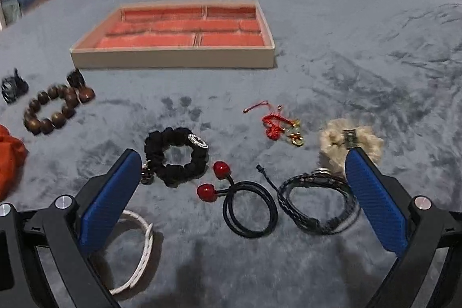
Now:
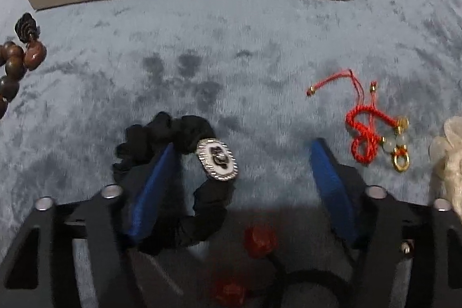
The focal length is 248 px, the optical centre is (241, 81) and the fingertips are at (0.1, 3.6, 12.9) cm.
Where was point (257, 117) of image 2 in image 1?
[219, 122]
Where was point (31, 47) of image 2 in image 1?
[82, 90]
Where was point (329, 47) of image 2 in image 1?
[258, 91]
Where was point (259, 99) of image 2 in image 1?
[220, 115]
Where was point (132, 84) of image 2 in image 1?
[157, 109]
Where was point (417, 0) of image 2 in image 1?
[321, 61]
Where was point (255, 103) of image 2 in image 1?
[218, 117]
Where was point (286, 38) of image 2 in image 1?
[235, 89]
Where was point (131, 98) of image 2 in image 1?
[157, 115]
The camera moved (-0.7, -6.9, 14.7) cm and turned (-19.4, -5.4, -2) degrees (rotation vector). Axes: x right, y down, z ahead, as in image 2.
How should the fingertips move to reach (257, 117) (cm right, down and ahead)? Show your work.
Same point in image 1: (219, 122)
Lens distortion: small
Without the rotation = (219, 122) rotated by (19.4, 5.4, 2) degrees = (243, 37)
Parallax in y = 37 - 117 = -80 px
Pixels from centre = 37 - 81 = -44 px
Depth = (focal length * move down - pixels from centre * move ahead) / parallax = (248 * (-6.9) - (-44) * 14.7) / (-80) = (-1711.2 - (-646.8)) / (-80) = -1064.4 / (-80) = 13.3 cm
Right of the camera = (x - centre x) * depth / focal length = (257 - 241) * 13.3 / 248 = 0.9 cm
Down from the camera = (y - centre y) * depth / focal length = (117 - 81) * 13.3 / 248 = 1.9 cm
Offset = (right, down, depth) - fingertips = (0.9, 1.9, 13.3) - (0.1, 3.6, 12.9) = (0.8, -1.7, 0.4) cm
Between the fingers? maybe
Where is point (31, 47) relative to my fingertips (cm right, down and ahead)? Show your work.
Same point in image 1: (82, 90)
Lens distortion: too large to triangulate
Estimated depth ~ 15.5 cm
Right of the camera ~ -18.1 cm
Down from the camera ~ -2.9 cm
Offset = (right, down, depth) - fingertips = (-18.1, -2.9, 15.5) - (0.1, 3.6, 12.9) = (-18.2, -6.5, 2.6) cm
Between the fingers? no
